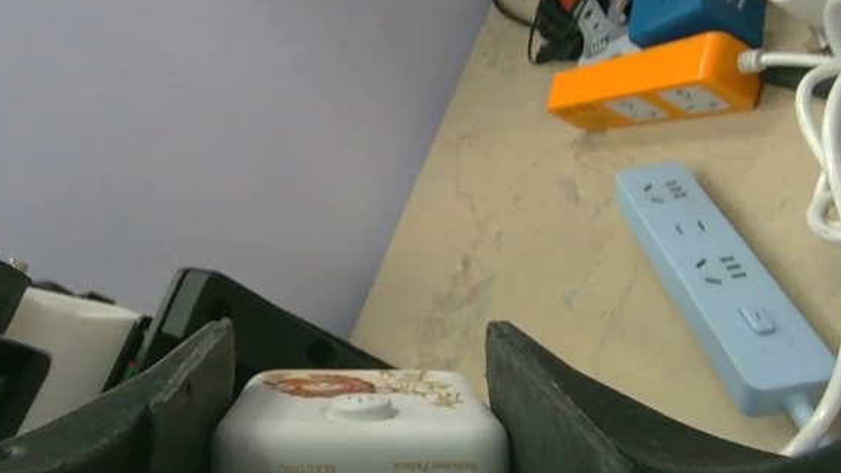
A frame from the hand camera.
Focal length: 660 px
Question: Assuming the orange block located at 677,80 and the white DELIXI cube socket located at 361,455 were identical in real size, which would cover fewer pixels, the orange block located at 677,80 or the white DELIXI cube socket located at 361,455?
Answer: the orange block

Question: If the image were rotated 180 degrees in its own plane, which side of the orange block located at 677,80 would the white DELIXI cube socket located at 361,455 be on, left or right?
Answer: right

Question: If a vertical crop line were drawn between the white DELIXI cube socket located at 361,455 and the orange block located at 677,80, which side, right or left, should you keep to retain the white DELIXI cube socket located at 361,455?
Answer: left

